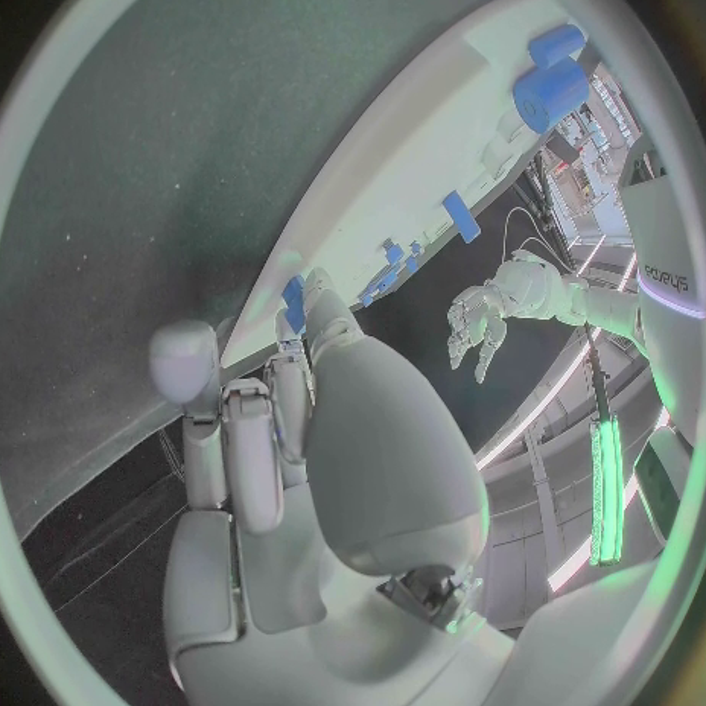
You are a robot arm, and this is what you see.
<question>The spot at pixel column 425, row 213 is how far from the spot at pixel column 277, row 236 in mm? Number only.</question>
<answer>124</answer>
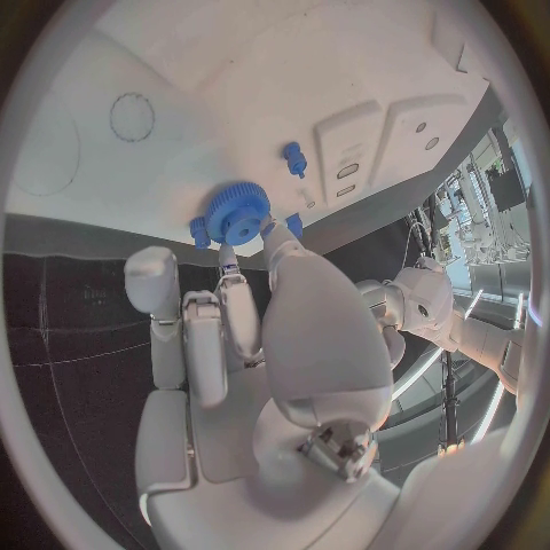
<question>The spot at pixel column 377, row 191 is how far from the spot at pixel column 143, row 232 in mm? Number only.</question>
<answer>328</answer>
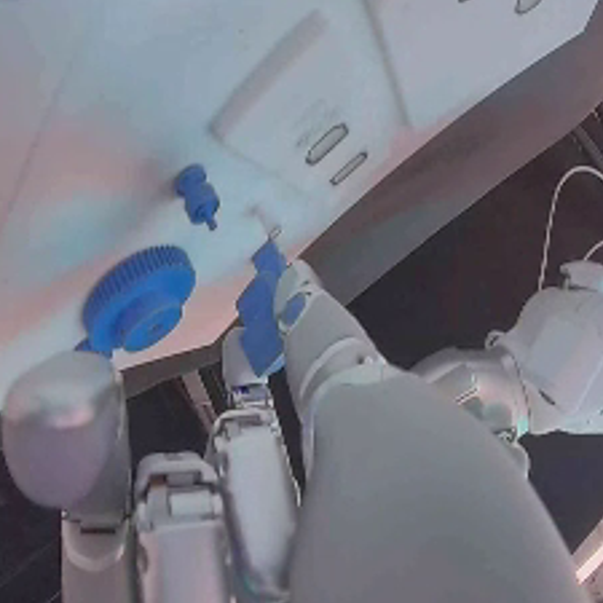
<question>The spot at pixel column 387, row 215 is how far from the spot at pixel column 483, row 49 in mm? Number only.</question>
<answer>217</answer>
